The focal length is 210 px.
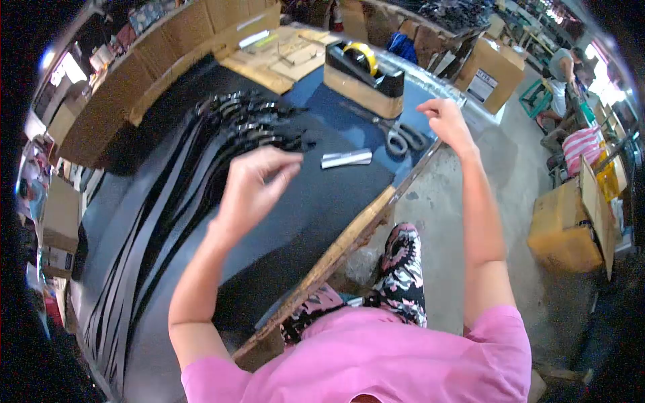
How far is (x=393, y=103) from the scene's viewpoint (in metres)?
0.368

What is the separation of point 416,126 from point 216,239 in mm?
405

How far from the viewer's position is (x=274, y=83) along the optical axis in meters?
0.445

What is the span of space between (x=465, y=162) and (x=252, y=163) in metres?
0.305

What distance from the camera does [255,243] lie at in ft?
1.044

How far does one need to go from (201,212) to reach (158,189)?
124 mm

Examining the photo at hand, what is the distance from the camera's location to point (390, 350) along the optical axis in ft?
0.726

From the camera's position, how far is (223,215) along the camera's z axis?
0.217 m

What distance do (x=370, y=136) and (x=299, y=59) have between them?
13.24 inches

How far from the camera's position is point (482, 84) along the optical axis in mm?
806

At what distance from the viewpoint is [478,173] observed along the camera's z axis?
26.2 cm

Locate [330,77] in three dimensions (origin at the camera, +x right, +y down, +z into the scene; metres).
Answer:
(-0.008, -0.278, 0.414)

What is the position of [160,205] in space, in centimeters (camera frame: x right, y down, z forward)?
(-34.9, 1.4, 30.3)

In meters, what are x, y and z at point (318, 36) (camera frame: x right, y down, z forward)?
(-0.051, -0.545, 0.529)

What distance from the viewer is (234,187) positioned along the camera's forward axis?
214 millimetres

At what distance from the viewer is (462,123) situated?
266 mm
